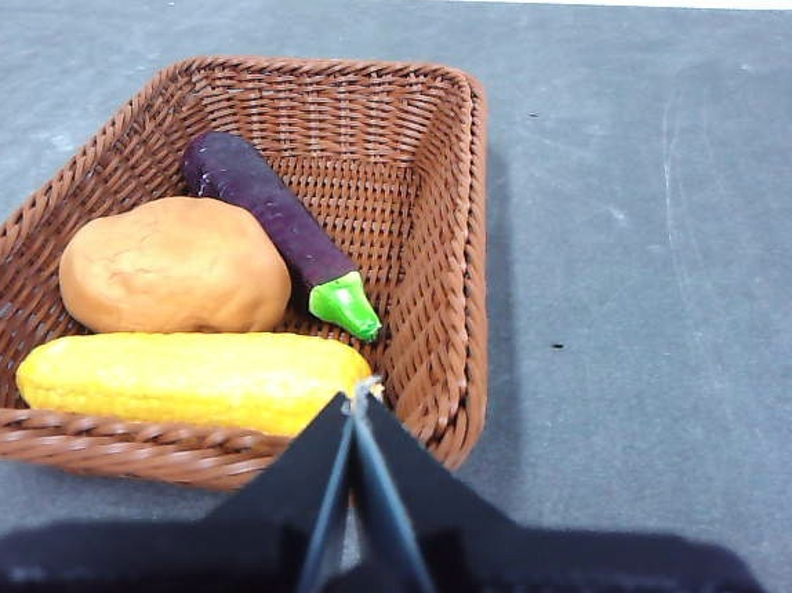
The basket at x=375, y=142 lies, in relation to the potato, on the right side of it in the image.
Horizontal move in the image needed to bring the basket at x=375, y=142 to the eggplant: left.
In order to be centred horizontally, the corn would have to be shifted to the right.
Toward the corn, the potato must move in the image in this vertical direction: down.
